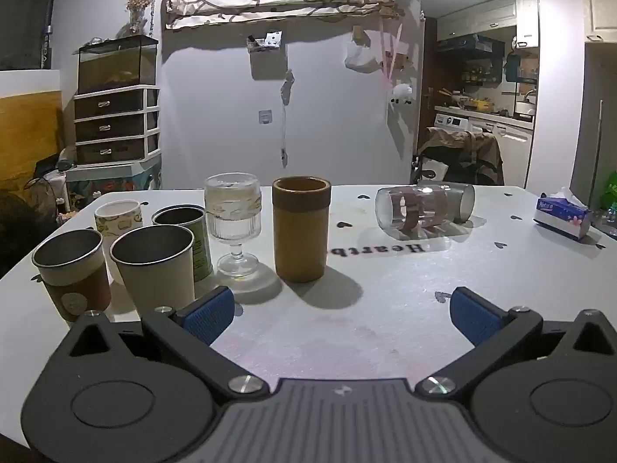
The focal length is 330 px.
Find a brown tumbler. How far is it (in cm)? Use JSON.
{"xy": [300, 198], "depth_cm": 36.9}
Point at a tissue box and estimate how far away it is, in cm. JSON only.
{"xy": [558, 214], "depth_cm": 56.7}
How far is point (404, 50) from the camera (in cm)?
126.1
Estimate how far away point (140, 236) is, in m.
0.28
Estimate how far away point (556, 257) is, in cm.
47.9
